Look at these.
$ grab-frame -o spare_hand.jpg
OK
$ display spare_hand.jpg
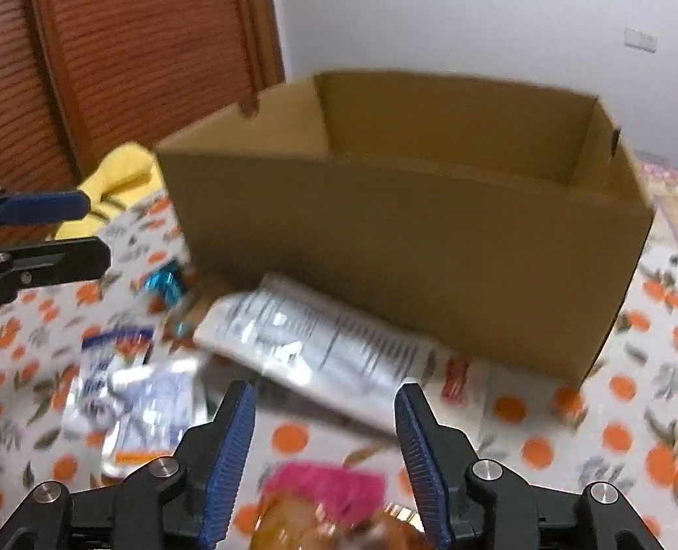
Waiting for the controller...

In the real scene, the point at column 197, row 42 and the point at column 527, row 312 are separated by one thousand one hundred fifty millimetres, point to point.
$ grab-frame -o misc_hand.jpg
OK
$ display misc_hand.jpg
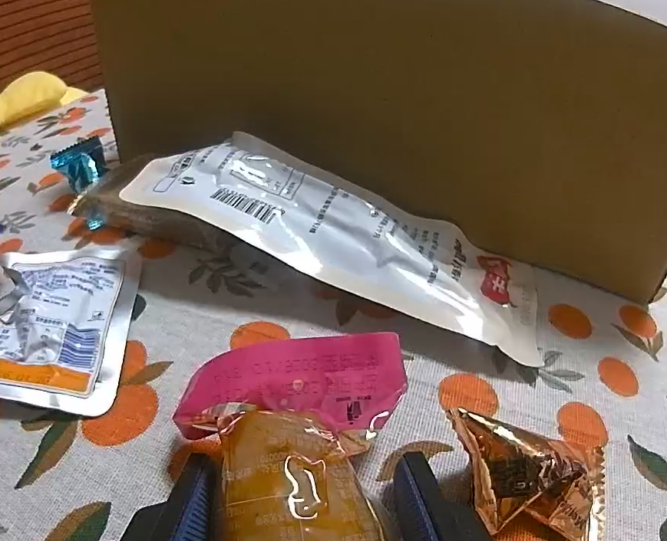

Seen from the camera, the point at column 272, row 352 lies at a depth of one hundred fifteen millimetres.
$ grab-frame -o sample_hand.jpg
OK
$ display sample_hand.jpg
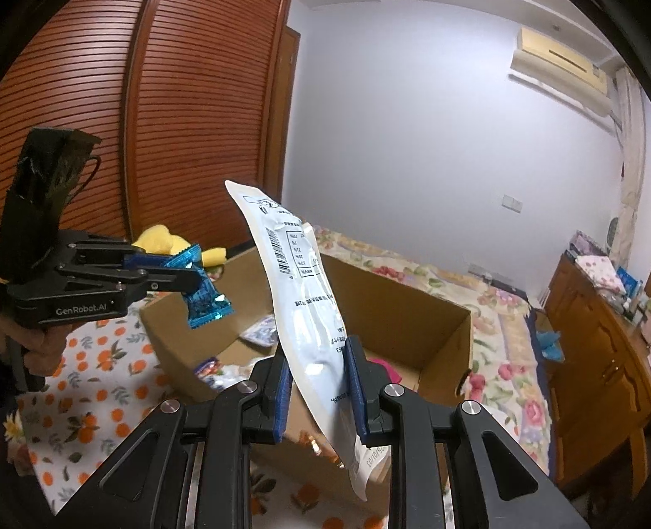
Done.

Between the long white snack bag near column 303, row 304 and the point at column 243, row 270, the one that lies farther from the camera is the point at column 243, row 270.
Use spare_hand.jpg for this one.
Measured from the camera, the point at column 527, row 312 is one hundred ninety-seven millimetres away.
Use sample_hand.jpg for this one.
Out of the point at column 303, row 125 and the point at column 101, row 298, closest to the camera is the point at column 101, row 298.
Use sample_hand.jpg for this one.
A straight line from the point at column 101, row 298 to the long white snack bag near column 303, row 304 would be one hundred ten millimetres long.
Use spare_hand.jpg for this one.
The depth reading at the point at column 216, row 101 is one thousand one hundred six millimetres.
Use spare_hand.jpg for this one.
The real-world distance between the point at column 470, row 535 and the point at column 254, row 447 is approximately one hundred sixty-seven millimetres.
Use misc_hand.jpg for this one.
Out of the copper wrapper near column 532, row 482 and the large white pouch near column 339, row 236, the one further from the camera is the large white pouch.
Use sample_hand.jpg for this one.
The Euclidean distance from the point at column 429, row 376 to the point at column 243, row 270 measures two hundred eighty-eight millimetres.
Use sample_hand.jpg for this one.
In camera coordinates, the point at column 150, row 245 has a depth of six hundred two millimetres.
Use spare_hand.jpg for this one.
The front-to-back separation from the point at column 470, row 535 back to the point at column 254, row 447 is one hundred forty-four millimetres.
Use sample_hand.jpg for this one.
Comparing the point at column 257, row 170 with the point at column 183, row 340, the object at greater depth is the point at column 257, row 170.
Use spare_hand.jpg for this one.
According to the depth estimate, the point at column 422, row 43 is one thousand seven hundred ninety-six millimetres from the camera.
